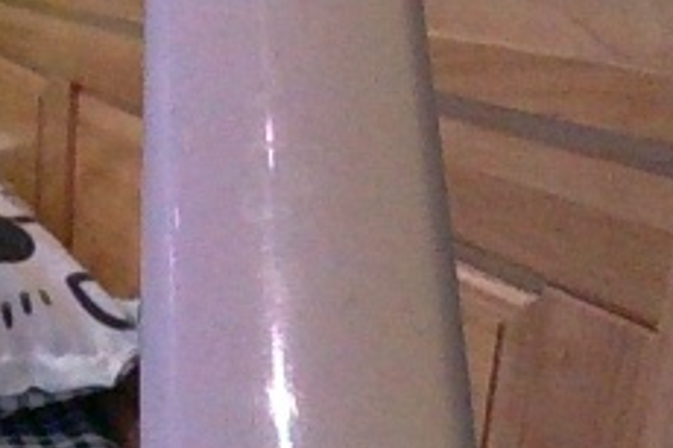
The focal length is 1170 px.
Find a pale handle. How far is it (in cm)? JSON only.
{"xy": [299, 159], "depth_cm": 8.5}
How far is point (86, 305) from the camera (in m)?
0.860
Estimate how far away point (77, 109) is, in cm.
95.7
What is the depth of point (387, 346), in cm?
8.0
